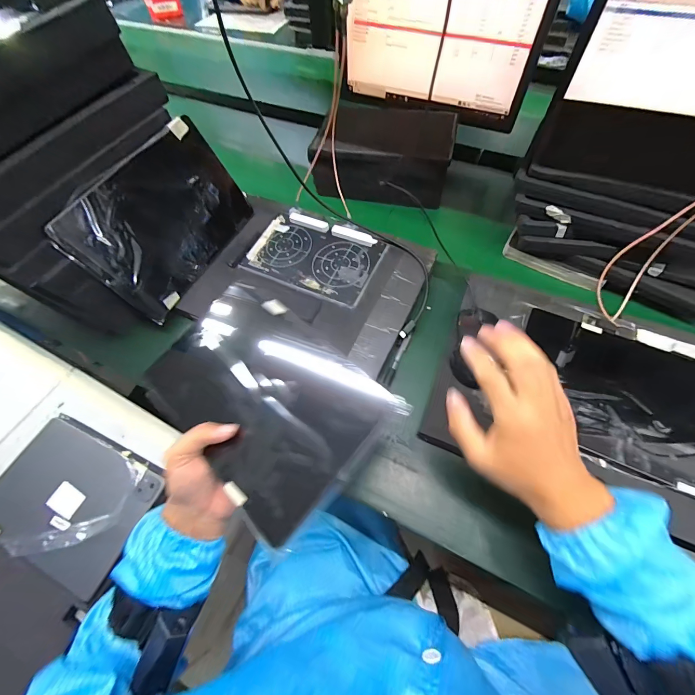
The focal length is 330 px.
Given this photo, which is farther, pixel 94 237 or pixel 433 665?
pixel 94 237

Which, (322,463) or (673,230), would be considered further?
(673,230)

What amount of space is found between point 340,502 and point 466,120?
2.442 feet

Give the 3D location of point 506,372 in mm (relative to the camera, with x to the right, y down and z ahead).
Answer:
(143, 23, 296)

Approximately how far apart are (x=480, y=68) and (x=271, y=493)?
2.443ft

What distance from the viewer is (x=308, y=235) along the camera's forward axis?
55.3 centimetres

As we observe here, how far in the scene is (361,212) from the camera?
0.595m

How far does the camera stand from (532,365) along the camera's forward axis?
0.294m

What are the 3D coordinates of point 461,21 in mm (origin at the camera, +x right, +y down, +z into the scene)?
(187, -533, 540)

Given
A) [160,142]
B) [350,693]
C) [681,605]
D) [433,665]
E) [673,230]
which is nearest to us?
[681,605]

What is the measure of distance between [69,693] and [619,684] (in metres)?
0.443

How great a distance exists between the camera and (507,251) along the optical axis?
0.550 m

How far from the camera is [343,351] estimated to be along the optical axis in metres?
0.448

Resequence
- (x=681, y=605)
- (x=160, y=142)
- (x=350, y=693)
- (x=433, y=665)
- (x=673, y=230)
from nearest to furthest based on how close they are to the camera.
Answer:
(x=681, y=605) → (x=350, y=693) → (x=433, y=665) → (x=673, y=230) → (x=160, y=142)

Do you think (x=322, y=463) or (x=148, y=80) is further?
(x=148, y=80)

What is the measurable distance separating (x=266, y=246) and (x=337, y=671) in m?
0.539

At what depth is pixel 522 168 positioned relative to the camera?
0.470 meters

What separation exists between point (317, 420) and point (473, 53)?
674 millimetres

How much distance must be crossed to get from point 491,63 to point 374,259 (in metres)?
0.408

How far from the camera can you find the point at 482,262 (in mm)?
596

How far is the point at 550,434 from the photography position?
0.286 m

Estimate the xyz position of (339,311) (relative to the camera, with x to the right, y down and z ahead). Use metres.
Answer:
(-0.011, -0.052, 0.480)

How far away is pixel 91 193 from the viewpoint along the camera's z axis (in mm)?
411
